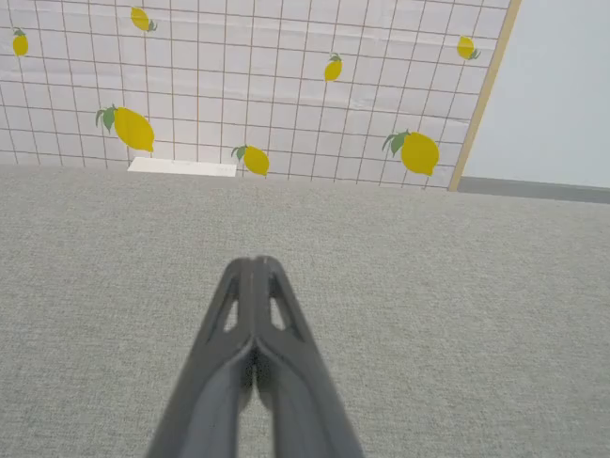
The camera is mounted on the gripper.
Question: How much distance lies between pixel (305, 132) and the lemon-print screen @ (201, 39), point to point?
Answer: The distance is about 26cm.

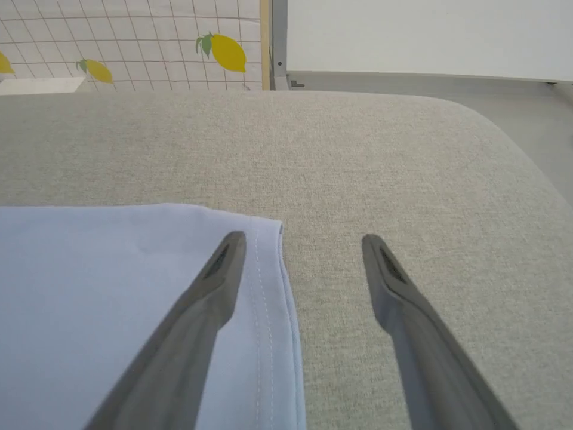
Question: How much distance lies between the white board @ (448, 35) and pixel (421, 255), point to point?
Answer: The distance is about 97cm.

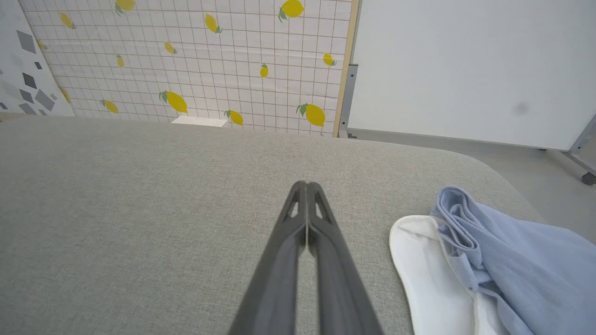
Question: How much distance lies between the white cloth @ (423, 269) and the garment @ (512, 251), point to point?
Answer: The distance is about 7cm.

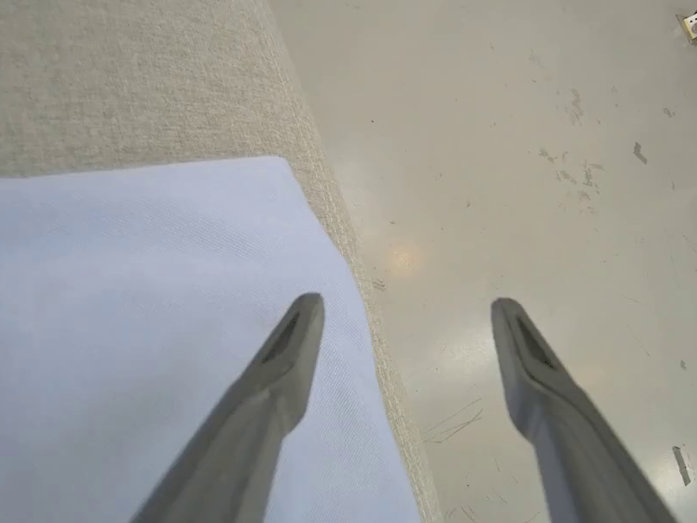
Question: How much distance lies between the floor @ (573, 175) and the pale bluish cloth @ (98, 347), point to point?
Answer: The distance is about 83cm.

